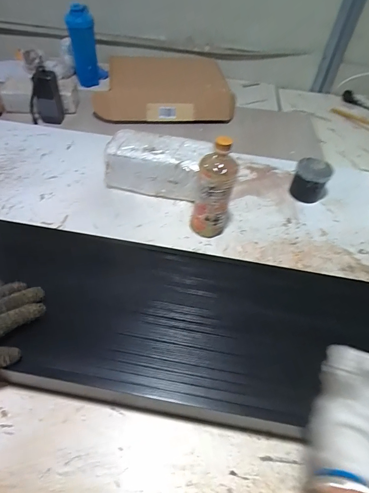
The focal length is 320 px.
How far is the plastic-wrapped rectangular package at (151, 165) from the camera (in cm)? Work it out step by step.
Edges: (104, 156), (198, 170)
True span ~ 21.6 cm
Apparent span = sqrt((198 - 104)**2 + (170 - 156)**2) = 95 px
Distance = focal length * true span / apparent span = 320 * 21.6 / 95 = 72.8 cm
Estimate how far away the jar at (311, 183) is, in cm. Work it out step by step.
Edges: (318, 159), (303, 203)
True span ~ 11.0 cm
Apparent span = sqrt((318 - 303)**2 + (203 - 159)**2) = 46 px
Distance = focal length * true span / apparent span = 320 * 11.0 / 46 = 76.5 cm
